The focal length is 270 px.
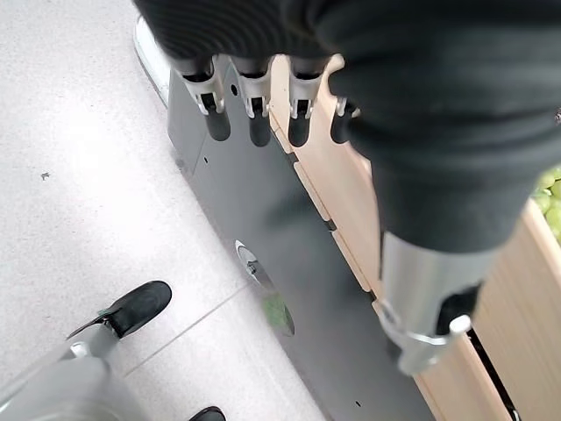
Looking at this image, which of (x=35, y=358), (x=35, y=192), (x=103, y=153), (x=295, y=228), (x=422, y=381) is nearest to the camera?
(x=422, y=381)

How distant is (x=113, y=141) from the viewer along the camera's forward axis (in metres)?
0.596

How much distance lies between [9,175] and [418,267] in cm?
71.4

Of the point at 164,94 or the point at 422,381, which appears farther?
the point at 164,94

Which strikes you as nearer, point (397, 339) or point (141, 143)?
point (397, 339)

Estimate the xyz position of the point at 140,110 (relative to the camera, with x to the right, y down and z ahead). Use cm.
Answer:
(-33.9, -26.9, 63.7)

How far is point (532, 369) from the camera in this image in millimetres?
148

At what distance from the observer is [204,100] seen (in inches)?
5.55

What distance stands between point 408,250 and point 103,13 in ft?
2.984

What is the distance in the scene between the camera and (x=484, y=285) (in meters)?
0.147

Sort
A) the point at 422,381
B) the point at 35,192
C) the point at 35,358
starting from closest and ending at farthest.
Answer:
the point at 422,381 < the point at 35,358 < the point at 35,192

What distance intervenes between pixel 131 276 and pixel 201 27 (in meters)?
0.570

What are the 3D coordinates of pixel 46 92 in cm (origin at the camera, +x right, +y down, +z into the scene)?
(-50.2, -28.1, 56.7)

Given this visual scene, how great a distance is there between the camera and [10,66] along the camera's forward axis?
55.1 cm

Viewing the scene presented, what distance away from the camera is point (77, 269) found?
0.512 m

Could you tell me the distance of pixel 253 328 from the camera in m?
0.605

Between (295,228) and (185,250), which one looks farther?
(185,250)

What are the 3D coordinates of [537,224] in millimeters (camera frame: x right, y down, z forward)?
(108, -1, 118)

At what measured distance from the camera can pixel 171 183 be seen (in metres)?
0.621

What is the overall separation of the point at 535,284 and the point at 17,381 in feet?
1.261

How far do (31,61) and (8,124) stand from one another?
156 mm

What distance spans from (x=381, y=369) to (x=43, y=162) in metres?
0.687

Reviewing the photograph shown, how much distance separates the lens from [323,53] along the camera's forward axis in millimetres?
79
